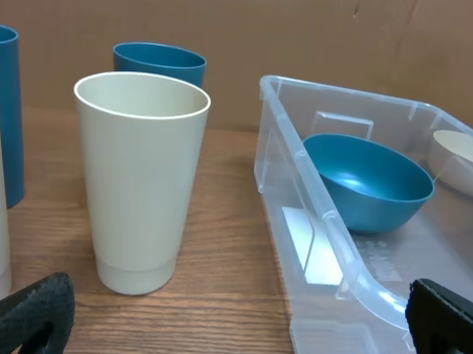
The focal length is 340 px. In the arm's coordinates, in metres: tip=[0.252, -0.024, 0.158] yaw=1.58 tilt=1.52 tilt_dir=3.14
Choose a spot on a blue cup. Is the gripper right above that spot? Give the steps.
Blue cup: pixel (131, 62)
Going straight down, the gripper lands: below the image
Error right in the image ≈ -0.099 m
Error up in the image ≈ 0.240 m
Image right, in the arm's axes = (cos(yaw), sin(yaw)) = (cos(1.58), sin(1.58)) = (-0.009, 1.000)
Image up, in the arm's axes = (-sin(yaw), cos(yaw)) = (-1.000, -0.009)
Move = error right × image right + error up × image up = -0.099 × (-0.009, 1.000) + 0.240 × (-1.000, -0.009) = (-0.239, -0.101) m
Target = tip + move = (0.252, -0.024) + (-0.239, -0.101) = (0.013, -0.125) m
Distance to move = √((-0.239)² + (-0.101)²) = 0.259 m
Lined up (within 0.02 m)? 0.259 ≥ 0.02, so no
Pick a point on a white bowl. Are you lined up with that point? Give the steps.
White bowl: pixel (469, 167)
Going straight down, the gripper lands: below the image
Error right in the image ≈ 0.300 m
Error up in the image ≈ 0.302 m
Image right, in the arm's axes = (cos(yaw), sin(yaw)) = (cos(1.58), sin(1.58)) = (-0.009, 1.000)
Image up, in the arm's axes = (-sin(yaw), cos(yaw)) = (-1.000, -0.009)
Move = error right × image right + error up × image up = 0.300 × (-0.009, 1.000) + 0.302 × (-1.000, -0.009) = (-0.305, 0.297) m
Target = tip + move = (0.252, -0.024) + (-0.305, 0.297) = (-0.053, 0.273) m
Distance to move = √((-0.305)² + 0.297²) = 0.426 m
Lined up (within 0.02 m)? 0.426 ≥ 0.02, so no
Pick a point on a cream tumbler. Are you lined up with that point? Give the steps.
Cream tumbler: pixel (133, 241)
Going straight down, the gripper lands: below the image
Error right in the image ≈ -0.060 m
Error up in the image ≈ 0.125 m
Image right, in the arm's axes = (cos(yaw), sin(yaw)) = (cos(1.58), sin(1.58)) = (-0.009, 1.000)
Image up, in the arm's axes = (-sin(yaw), cos(yaw)) = (-1.000, -0.009)
Move = error right × image right + error up × image up = -0.060 × (-0.009, 1.000) + 0.125 × (-1.000, -0.009) = (-0.124, -0.061) m
Target = tip + move = (0.252, -0.024) + (-0.124, -0.061) = (0.128, -0.085) m
Distance to move = √((-0.124)² + (-0.061)²) = 0.138 m
Lined up (within 0.02 m)? 0.138 ≥ 0.02, so no
